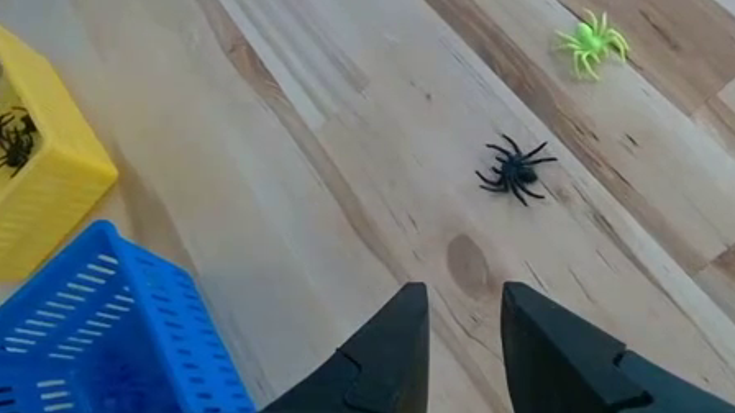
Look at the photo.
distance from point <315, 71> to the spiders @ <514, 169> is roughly 124 millimetres
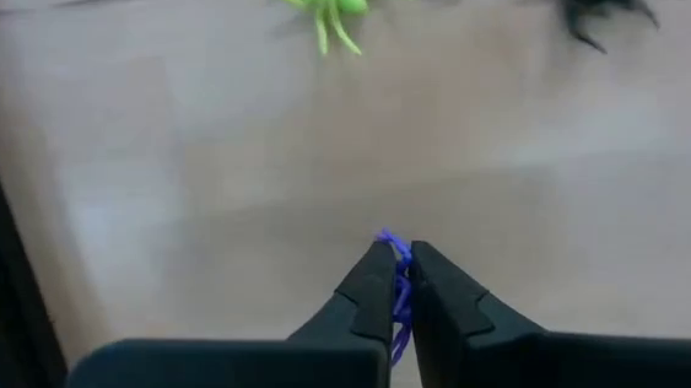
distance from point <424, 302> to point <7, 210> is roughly 116 millimetres
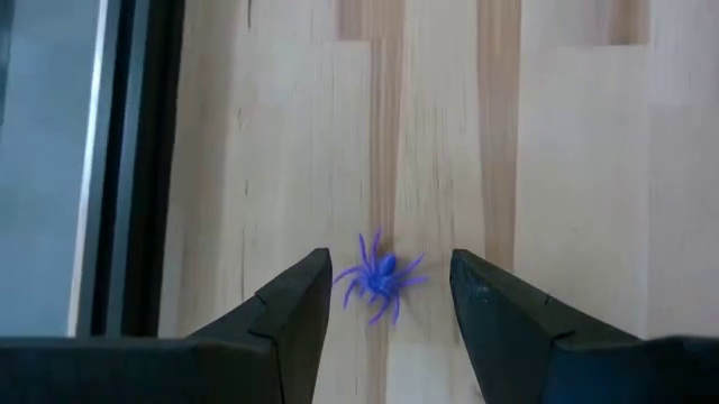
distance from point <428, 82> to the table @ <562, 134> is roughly 51 millimetres
